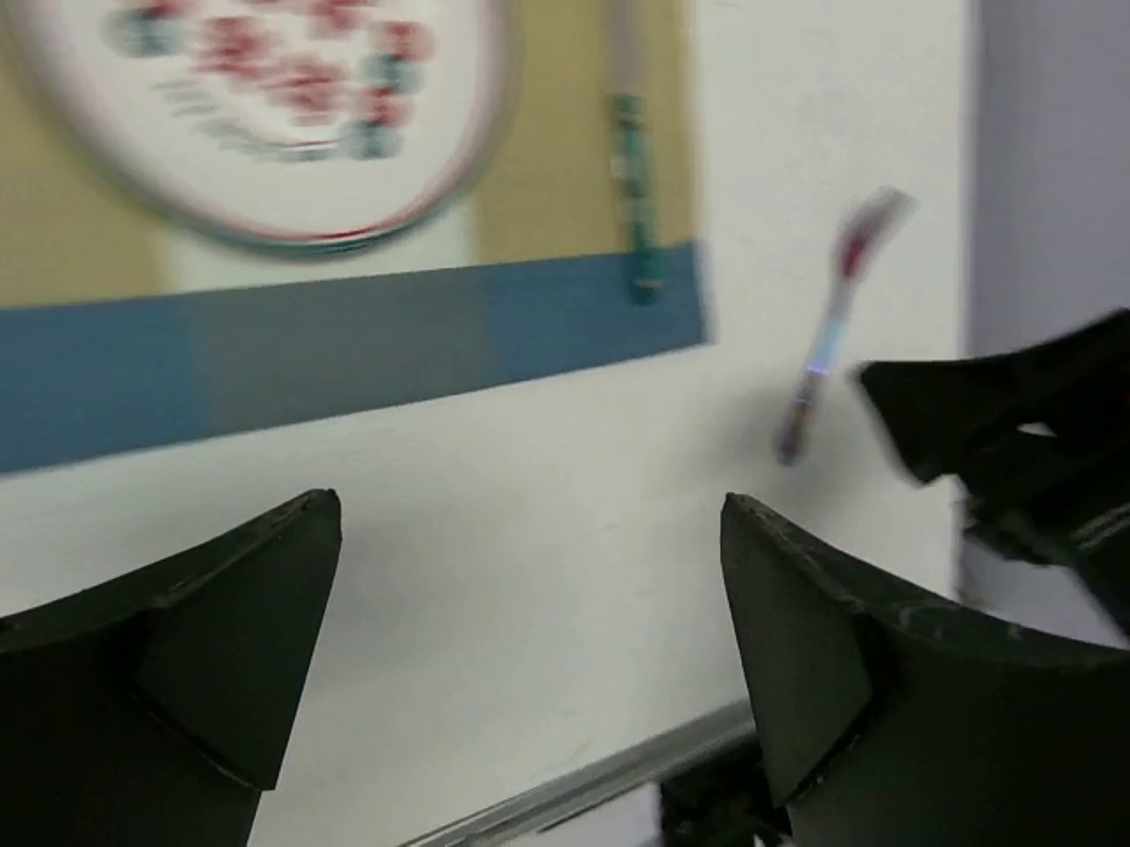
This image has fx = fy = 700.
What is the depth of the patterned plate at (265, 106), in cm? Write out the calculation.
Physical size ~ 18.6 cm
Edge pixels: (71, 127), (497, 127)
Size in pixels = 497 - 71 = 426 px
Depth = focal length * physical size / size in pixels = 700 * 18.6 / 426 = 30.6 cm
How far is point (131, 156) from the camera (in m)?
0.285
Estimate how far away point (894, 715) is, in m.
0.072
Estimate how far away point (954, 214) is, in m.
0.538
